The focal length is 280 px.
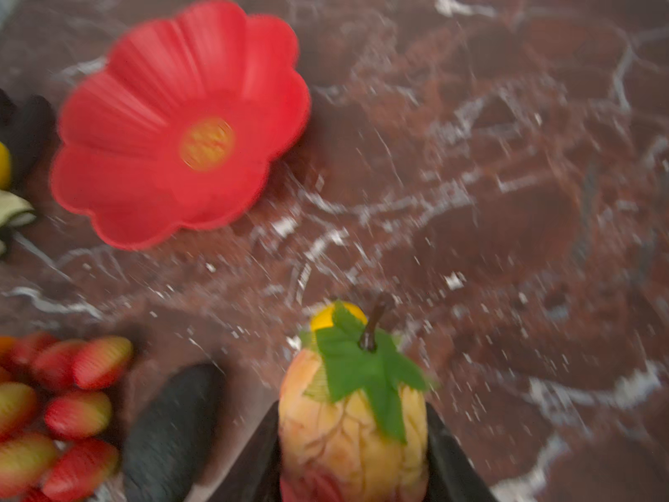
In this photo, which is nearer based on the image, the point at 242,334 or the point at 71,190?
the point at 242,334

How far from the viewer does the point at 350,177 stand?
272 millimetres

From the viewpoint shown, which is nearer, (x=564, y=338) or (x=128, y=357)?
(x=564, y=338)

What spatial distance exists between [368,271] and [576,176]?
0.193 metres

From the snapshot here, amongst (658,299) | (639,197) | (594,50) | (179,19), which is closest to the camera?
(658,299)

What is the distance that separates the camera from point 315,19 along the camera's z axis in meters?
0.344

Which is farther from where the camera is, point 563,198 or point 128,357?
point 128,357

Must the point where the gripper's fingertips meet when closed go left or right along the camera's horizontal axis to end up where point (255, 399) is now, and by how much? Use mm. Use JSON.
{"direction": "left", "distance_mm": 66}

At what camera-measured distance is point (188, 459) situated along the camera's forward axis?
193 millimetres

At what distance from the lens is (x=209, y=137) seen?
12.48 inches

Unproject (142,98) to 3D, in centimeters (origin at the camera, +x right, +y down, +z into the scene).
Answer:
(-21.3, -15.9, 32.6)

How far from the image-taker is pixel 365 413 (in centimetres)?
7.0

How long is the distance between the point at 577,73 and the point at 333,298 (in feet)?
0.994

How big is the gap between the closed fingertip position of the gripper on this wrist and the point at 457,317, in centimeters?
15.5

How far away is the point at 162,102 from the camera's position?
0.334m

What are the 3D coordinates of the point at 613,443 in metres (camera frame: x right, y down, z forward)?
(0.185, 0.119, 0.177)

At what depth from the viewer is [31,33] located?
447 millimetres

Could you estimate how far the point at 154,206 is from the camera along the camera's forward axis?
0.944 ft

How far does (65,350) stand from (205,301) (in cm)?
11.0

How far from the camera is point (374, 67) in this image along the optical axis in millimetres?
305

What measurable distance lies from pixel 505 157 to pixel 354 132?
0.143 metres

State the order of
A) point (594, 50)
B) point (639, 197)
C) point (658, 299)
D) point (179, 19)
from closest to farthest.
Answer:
point (658, 299) → point (639, 197) → point (594, 50) → point (179, 19)

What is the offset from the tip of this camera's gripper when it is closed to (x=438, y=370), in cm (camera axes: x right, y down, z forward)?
(7.5, 3.3, 11.6)

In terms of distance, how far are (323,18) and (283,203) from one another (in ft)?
0.757

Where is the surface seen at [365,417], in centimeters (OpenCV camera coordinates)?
(0.8, 3.8, 6.9)

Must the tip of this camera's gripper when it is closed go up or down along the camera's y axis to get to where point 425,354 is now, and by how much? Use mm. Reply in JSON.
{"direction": "down", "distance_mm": 24}

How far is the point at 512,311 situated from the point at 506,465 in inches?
3.86
